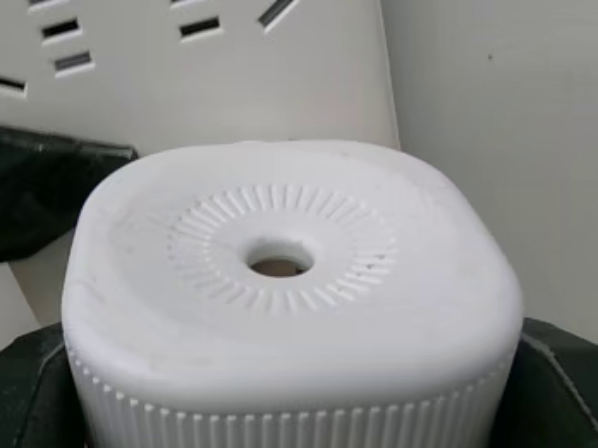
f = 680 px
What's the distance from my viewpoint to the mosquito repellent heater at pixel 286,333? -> Close to 7.5 cm.
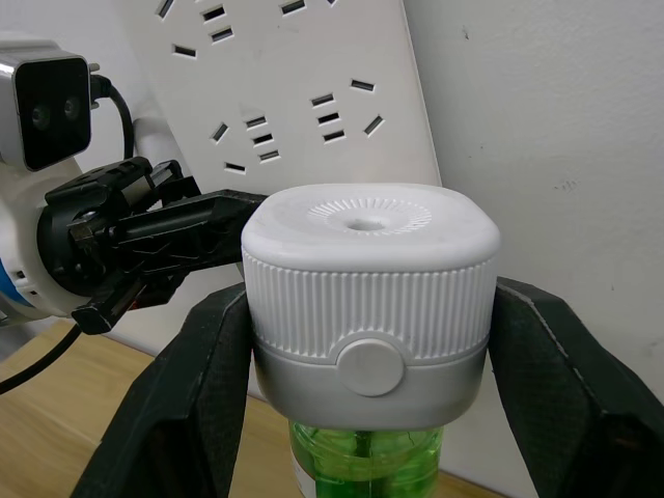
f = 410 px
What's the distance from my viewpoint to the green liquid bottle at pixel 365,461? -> Close to 9.7 cm.
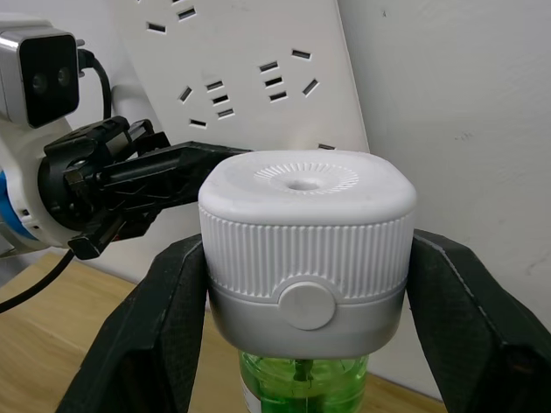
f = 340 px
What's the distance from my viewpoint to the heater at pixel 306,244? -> Close to 7.6 cm.
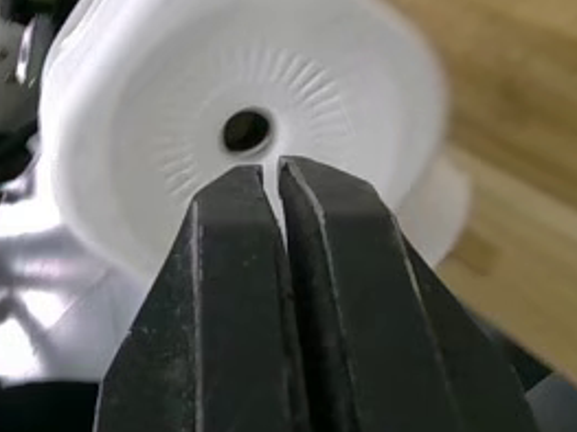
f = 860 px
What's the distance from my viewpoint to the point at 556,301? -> Close to 32.5 cm.
